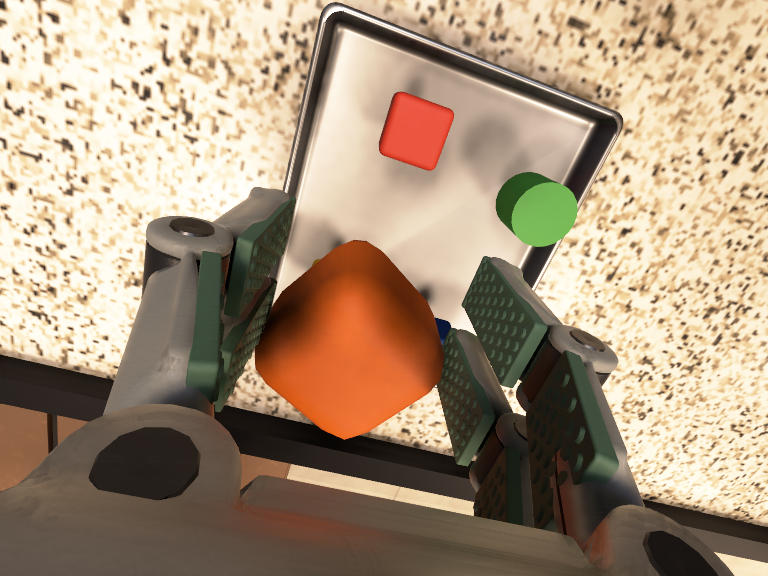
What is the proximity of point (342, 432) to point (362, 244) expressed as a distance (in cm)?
6.9

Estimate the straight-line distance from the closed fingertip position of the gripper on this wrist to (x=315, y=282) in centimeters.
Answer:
2.2

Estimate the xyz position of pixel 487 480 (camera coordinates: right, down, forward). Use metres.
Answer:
(0.027, 0.050, 0.104)

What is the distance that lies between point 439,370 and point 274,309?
0.063 metres

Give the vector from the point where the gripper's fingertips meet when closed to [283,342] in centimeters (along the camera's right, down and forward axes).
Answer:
(-2.8, 0.9, -0.1)

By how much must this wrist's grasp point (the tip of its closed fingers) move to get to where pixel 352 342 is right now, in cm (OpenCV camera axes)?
(-0.6, 0.9, -0.5)

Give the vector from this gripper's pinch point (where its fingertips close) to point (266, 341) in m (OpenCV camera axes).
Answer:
(-0.034, 0.010, 0.002)

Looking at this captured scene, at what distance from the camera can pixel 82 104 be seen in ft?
0.892

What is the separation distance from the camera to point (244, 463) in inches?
20.02

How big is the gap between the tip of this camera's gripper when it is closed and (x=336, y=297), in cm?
1.3

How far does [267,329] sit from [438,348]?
0.193ft

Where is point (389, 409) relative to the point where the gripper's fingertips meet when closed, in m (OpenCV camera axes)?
(0.006, 0.034, 0.009)

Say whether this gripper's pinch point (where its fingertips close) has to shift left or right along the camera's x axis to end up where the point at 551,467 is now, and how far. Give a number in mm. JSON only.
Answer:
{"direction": "right", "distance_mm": 33}

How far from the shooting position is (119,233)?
1.021 feet

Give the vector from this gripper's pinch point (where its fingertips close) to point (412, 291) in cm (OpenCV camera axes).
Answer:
(1.5, -0.7, 2.6)

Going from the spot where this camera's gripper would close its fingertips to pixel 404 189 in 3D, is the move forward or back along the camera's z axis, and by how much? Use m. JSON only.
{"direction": "forward", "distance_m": 0.167}

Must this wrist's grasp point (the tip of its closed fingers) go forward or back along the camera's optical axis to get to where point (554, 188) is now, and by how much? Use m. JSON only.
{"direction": "forward", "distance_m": 0.108}

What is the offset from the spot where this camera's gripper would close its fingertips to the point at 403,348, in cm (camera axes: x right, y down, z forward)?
(1.0, 1.1, -0.1)

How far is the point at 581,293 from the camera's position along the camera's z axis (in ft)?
1.123

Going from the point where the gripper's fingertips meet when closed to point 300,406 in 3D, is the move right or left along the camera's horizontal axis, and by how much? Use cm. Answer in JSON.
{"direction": "left", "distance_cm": 2.4}
